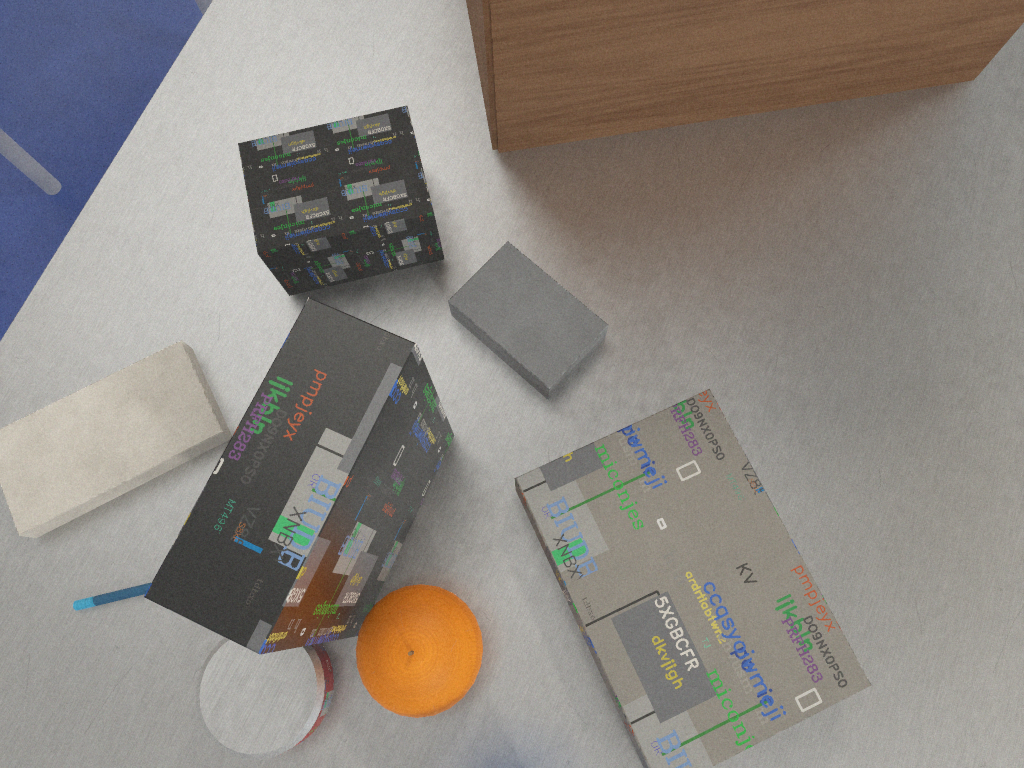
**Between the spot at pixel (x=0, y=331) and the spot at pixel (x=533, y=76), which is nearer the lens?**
spot at pixel (x=533, y=76)

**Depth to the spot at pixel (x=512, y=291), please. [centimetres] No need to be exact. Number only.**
60

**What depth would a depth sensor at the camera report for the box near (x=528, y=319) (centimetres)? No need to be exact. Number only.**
59

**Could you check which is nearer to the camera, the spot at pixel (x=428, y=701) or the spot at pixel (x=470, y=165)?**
spot at pixel (x=428, y=701)

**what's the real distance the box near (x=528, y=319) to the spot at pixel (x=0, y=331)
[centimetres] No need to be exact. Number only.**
108

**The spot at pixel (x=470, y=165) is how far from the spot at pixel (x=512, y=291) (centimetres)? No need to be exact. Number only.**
13

